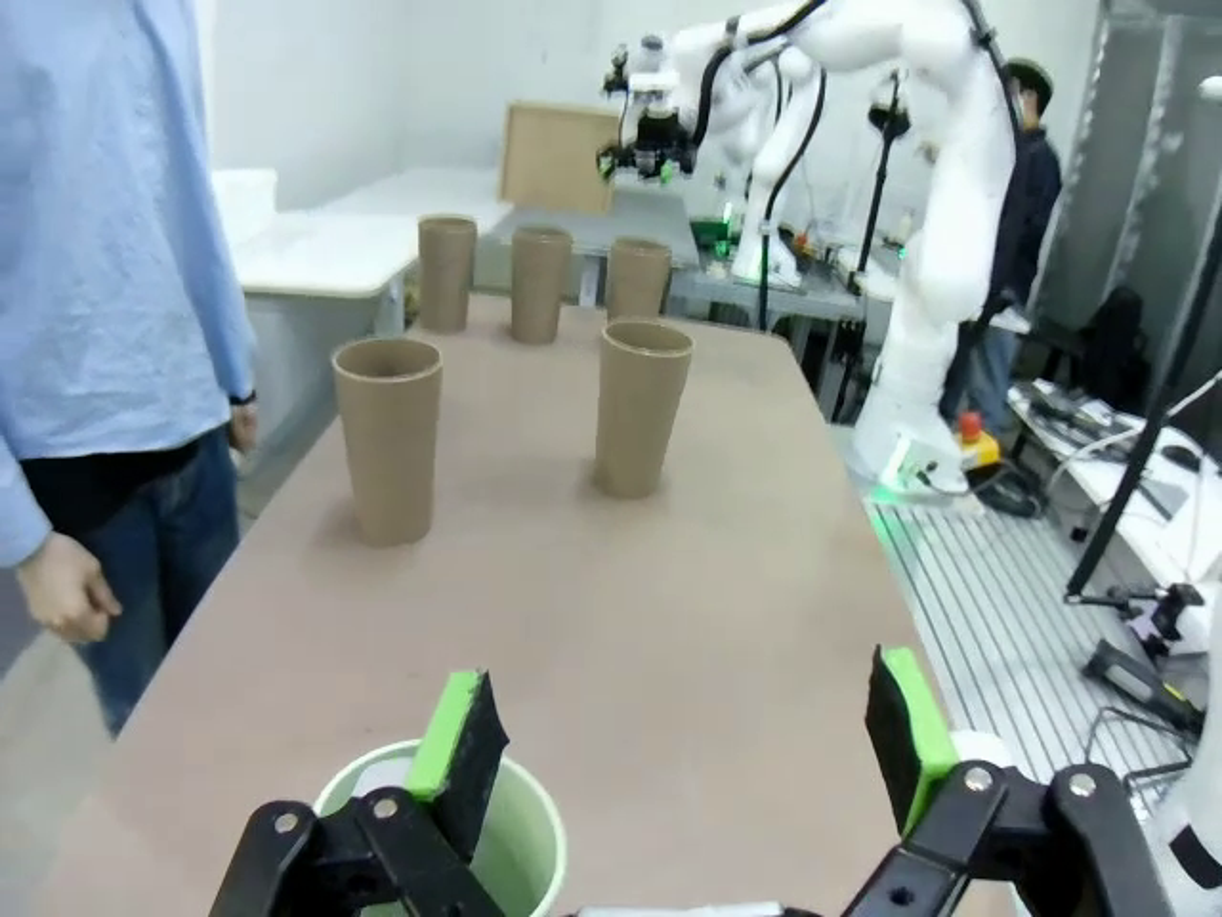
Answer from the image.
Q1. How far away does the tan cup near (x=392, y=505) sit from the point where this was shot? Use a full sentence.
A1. The z-distance from the camera to the tan cup near (x=392, y=505) is 0.558 m.

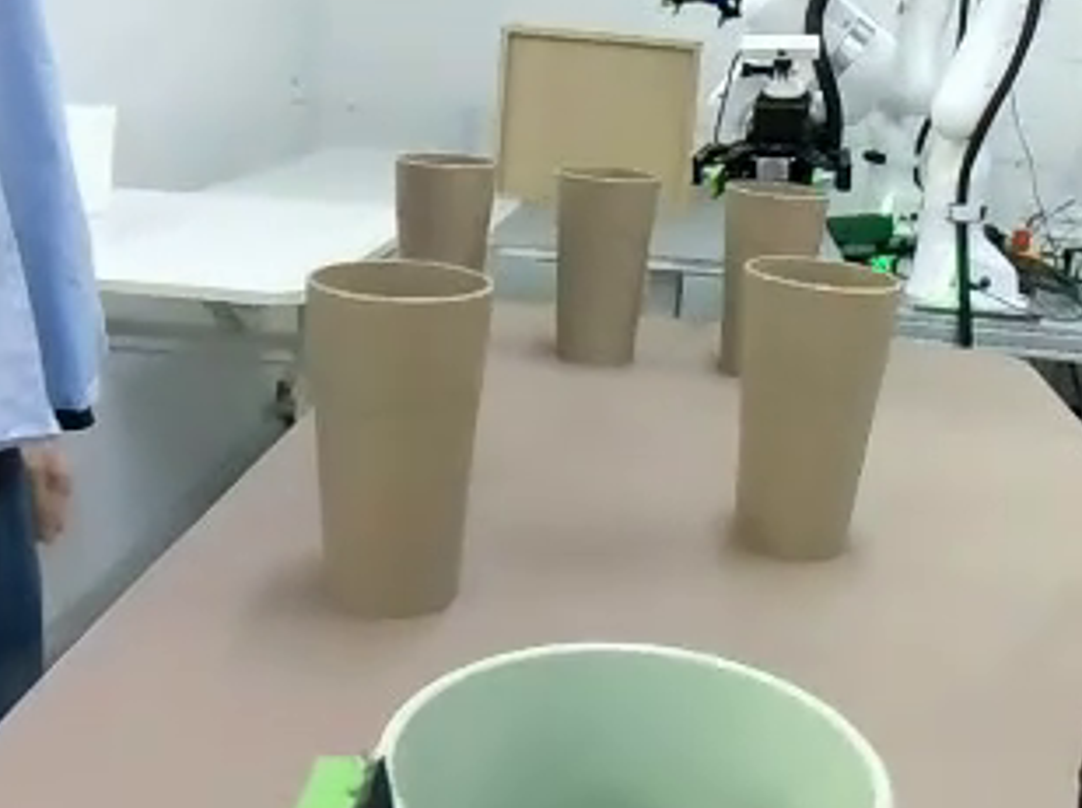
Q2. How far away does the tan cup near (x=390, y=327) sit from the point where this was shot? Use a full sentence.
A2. The z-distance from the camera to the tan cup near (x=390, y=327) is 0.544 m.

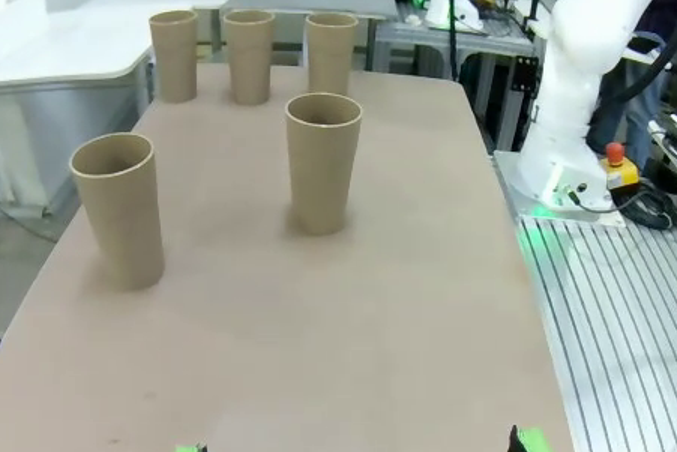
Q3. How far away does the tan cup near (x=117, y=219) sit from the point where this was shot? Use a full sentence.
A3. The z-distance from the camera to the tan cup near (x=117, y=219) is 0.529 m.

